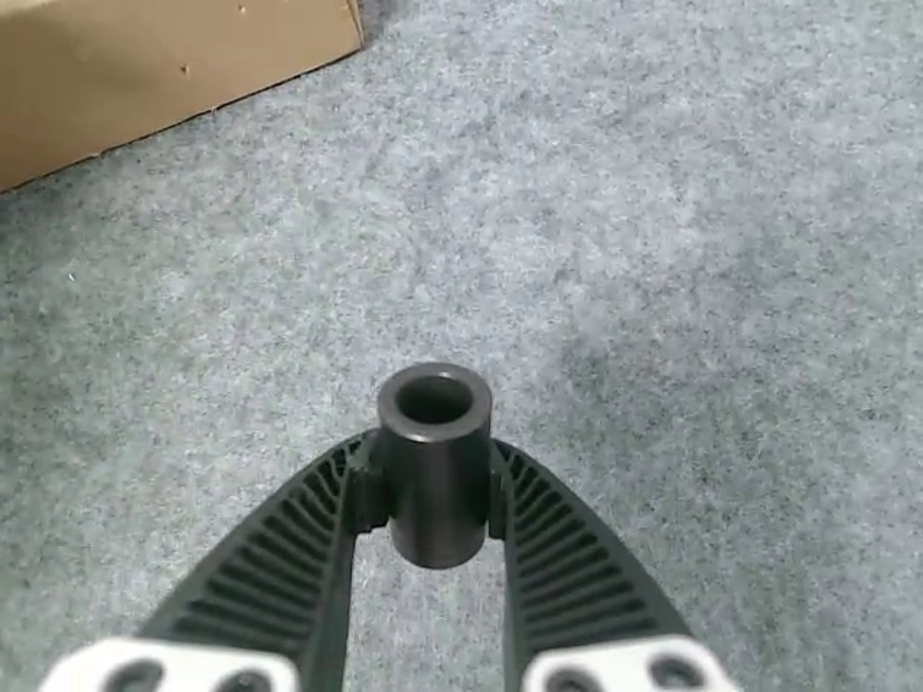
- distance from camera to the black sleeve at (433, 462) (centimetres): 11.1
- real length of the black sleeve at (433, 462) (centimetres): 4.0
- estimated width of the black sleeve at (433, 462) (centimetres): 2.5
